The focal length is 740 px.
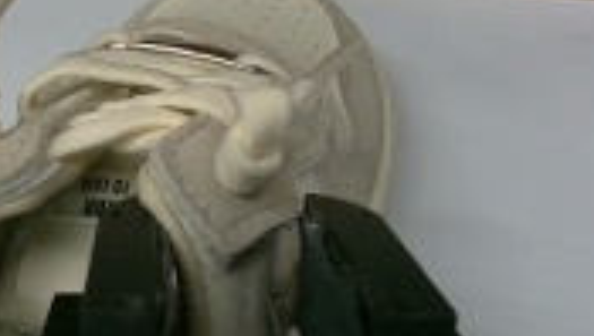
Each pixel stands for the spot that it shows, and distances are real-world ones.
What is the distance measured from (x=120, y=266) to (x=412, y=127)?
0.387 ft

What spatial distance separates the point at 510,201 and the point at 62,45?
5.28 inches

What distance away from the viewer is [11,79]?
0.21 meters

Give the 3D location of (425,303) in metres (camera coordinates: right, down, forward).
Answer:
(0.012, 0.014, 0.076)

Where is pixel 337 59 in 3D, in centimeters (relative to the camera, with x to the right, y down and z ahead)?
(0.8, -2.3, 16.6)

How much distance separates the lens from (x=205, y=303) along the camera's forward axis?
89 millimetres

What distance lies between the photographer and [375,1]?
0.711 ft

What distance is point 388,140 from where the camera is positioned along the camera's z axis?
170 millimetres

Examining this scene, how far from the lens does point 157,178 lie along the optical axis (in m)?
0.09

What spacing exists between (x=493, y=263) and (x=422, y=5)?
0.08 metres

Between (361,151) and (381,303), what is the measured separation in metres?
0.09

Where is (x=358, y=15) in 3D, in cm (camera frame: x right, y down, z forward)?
(1.6, -4.2, 21.4)

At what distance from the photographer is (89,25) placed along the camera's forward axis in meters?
0.22

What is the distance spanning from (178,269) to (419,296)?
1.17 inches

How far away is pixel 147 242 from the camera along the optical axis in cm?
8.7

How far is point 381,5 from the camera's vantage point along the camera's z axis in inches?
8.49

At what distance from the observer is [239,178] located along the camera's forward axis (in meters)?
0.10
